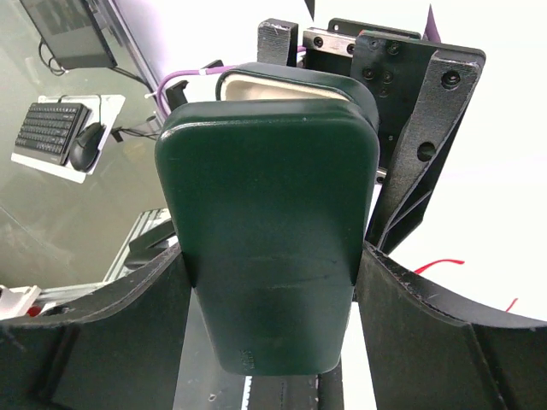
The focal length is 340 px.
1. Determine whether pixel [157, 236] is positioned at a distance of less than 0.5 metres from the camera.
Nope
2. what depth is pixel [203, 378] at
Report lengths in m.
0.619 metres
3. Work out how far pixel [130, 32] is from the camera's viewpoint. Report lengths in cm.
70.6 centimetres
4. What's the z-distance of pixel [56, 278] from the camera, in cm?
169.9 centimetres
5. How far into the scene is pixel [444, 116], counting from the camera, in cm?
15.7 centimetres
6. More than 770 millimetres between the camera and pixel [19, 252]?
Yep
